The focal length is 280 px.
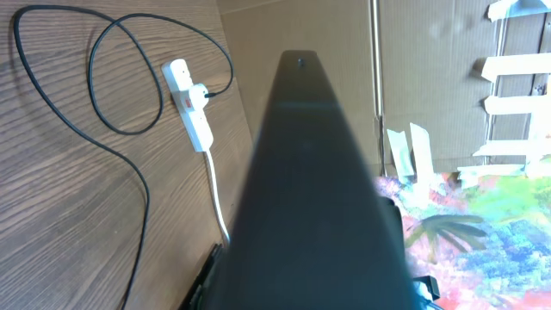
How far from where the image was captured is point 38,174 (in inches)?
12.91

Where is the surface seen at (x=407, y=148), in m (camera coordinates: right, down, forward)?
(0.424, -0.023, 0.900)

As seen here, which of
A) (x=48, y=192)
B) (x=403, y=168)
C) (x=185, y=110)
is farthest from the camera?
(x=403, y=168)

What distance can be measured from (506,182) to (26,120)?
117.5 centimetres

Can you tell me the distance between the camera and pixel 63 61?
0.369 metres

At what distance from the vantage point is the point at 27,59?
32.8 cm

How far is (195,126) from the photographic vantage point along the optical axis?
620mm

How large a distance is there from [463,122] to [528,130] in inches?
6.86

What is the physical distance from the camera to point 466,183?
913 millimetres

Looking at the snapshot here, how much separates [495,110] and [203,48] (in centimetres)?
83.8

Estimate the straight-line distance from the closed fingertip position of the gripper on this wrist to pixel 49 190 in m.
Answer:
0.369

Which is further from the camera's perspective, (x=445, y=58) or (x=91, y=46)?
(x=445, y=58)

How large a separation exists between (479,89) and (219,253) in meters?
0.841

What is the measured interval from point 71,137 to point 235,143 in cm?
52.2

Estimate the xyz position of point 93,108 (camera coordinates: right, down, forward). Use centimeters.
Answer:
(-26.8, -6.8, 40.6)

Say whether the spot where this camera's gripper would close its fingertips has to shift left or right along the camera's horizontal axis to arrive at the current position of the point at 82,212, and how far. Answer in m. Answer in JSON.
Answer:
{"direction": "left", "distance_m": 0.262}

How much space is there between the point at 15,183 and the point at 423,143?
3.121 feet

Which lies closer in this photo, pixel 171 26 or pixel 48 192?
pixel 48 192

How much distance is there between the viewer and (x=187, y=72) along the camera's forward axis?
0.601 m

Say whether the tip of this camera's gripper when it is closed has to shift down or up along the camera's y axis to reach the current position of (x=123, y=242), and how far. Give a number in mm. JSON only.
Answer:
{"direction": "down", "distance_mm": 102}

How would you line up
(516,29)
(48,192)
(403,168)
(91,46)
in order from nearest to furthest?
(48,192) → (91,46) → (516,29) → (403,168)

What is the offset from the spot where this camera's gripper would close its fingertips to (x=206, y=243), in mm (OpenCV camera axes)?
(-165, 174, 567)

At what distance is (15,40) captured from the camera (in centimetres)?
31.8

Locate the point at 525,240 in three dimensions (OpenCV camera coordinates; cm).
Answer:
(85.6, 29.2, 95.1)

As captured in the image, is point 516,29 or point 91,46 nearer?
point 91,46

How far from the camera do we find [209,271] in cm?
63.7

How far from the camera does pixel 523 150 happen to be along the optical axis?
828 millimetres
